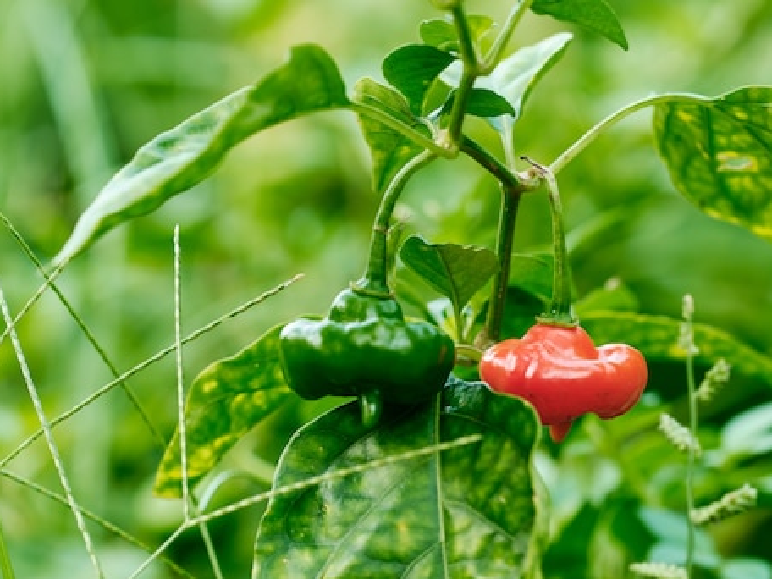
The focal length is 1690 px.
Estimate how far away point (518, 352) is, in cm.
47.0
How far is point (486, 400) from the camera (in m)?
0.467
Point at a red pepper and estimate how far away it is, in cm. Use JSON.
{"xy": [566, 374], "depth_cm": 46.8}
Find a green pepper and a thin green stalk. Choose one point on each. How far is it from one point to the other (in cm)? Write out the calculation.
Green pepper: pixel (366, 352), depth ≈ 44.7 cm
Thin green stalk: pixel (82, 327), depth ≈ 48.9 cm
Offset across the image ≈ 8.6 cm
Depth offset = 48.9 - 44.7 = 4.2 cm
Total distance = √(offset across the image² + depth offset²) = √(8.6² + 4.2²) = 9.6 cm
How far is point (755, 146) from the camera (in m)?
0.507
